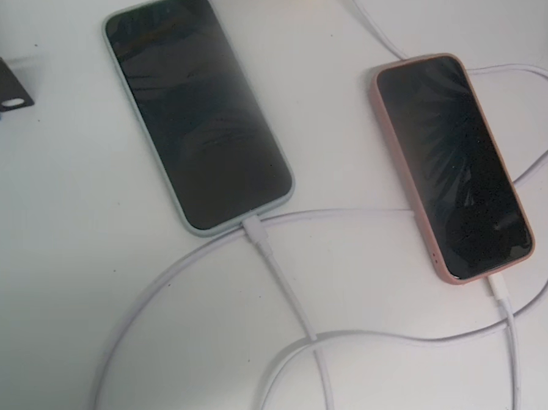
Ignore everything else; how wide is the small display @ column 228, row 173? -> Approx. 6.9 centimeters.
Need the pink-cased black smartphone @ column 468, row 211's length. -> Approx. 15.0 centimeters.
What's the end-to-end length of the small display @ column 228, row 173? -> Approx. 14.5 centimeters.
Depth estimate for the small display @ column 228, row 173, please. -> Approx. 25.2 centimeters.
